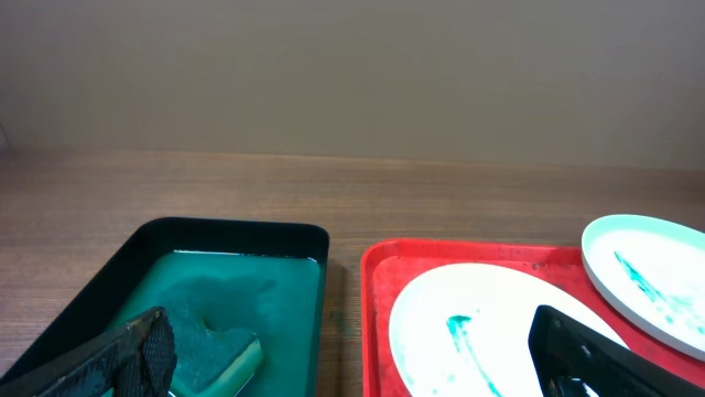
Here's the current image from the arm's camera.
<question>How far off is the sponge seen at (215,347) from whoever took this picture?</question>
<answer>24.2 centimetres</answer>
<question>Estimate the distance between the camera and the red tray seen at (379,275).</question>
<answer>35.8 centimetres</answer>
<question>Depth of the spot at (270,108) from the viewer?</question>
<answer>57.5 centimetres</answer>
